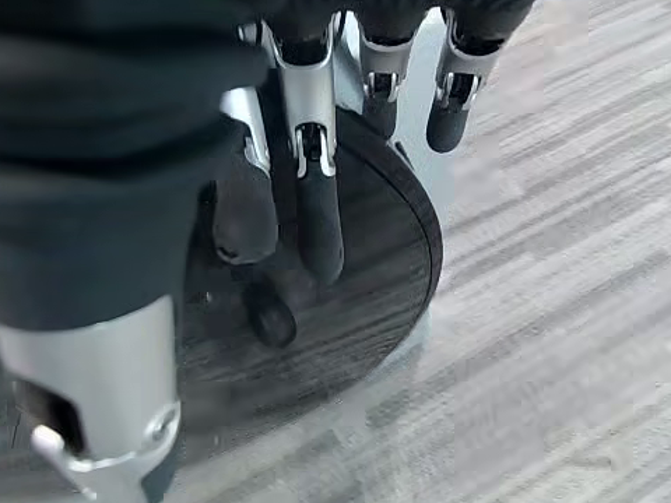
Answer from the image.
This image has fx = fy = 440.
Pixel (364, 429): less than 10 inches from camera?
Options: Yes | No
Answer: No
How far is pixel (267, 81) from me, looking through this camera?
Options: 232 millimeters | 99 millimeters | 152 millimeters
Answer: 152 millimeters
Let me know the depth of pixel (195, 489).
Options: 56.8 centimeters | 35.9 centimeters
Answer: 56.8 centimeters
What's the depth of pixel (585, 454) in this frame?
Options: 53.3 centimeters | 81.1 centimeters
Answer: 53.3 centimeters
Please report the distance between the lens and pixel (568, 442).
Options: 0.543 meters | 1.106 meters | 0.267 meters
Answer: 0.543 meters
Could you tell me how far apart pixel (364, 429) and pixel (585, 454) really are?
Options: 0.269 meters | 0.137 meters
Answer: 0.269 meters
